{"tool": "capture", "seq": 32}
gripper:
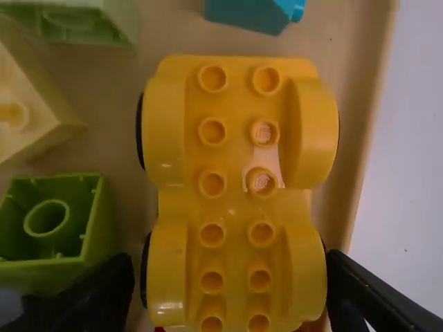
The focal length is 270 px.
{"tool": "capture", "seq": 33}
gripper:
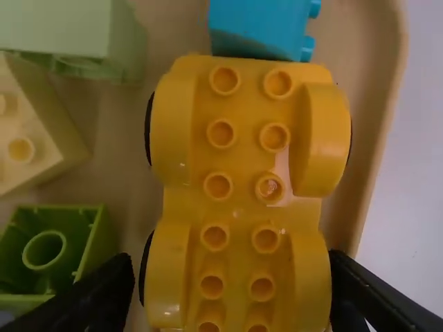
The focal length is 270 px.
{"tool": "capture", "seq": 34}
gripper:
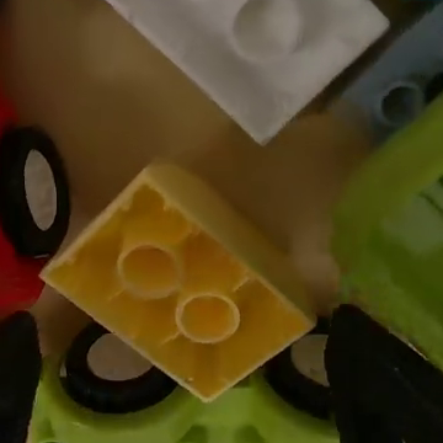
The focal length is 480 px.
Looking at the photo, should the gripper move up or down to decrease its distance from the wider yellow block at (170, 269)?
Up
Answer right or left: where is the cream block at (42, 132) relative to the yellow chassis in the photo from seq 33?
Left
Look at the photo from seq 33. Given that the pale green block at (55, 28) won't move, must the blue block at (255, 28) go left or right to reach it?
Left
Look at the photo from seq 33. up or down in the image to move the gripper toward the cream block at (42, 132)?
Up
